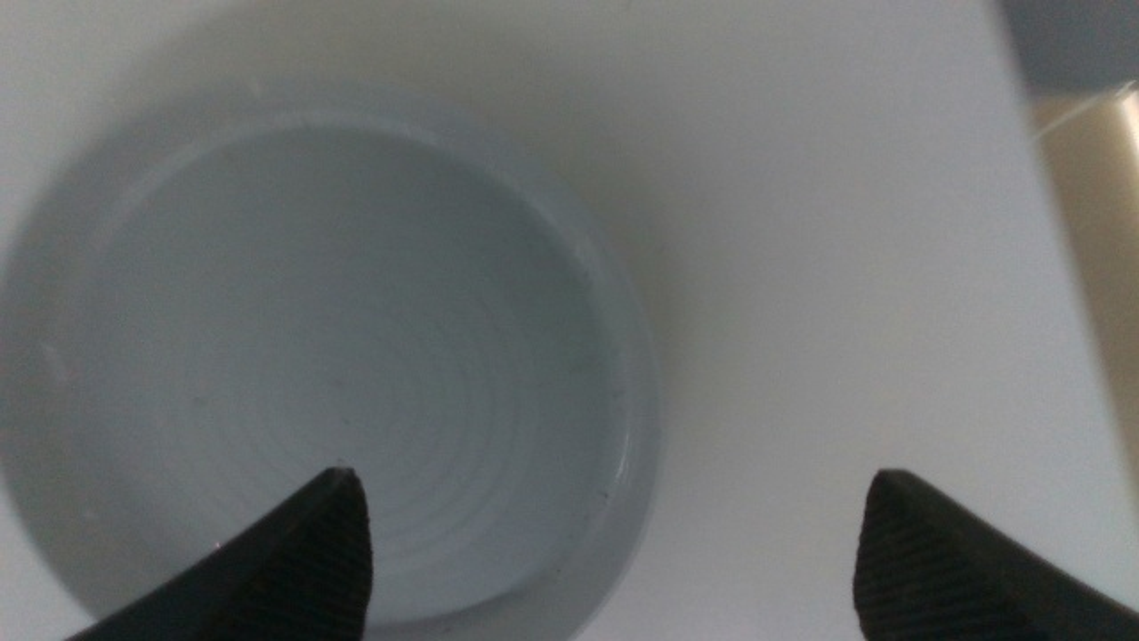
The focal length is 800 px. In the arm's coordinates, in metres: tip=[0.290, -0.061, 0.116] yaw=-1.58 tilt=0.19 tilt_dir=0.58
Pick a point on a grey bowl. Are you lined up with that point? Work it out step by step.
Grey bowl: at (330, 357)
Spot straight below the gripper: (636, 345)
Error right in the picture ≈ -0.089 m
Error up in the picture ≈ -0.004 m
Picture right, in the arm's axes = (cos(yaw), sin(yaw)) = (cos(-1.58), sin(-1.58)) = (-0.009, -1.000)
Picture up, in the arm's axes = (-sin(yaw), cos(yaw)) = (1.000, -0.009)
Move = error right × picture right + error up × picture up = -0.089 × (-0.009, -1.000) + (-0.004) × (1.000, -0.009) = (-0.003, 0.089) m
Goal = tip + move = (0.290, -0.061) + (-0.003, 0.089) = (0.287, 0.028) m
Length of the move = √((-0.003)² + 0.089²) = 0.089 m
Lined up (within 0.02 m)? 0.089 ≥ 0.02, so no
